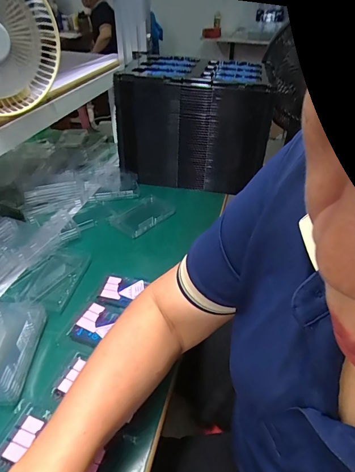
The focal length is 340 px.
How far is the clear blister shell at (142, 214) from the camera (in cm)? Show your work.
Opposite edges: (119, 230), (167, 201)
Physical size: about 11.9 cm
Size in pixels = sqrt((167 - 119)^2 + (230 - 201)^2) = 56 px
Depth = focal length * physical size / size in pixels = 340 * 11.9 / 56 = 72.2 cm
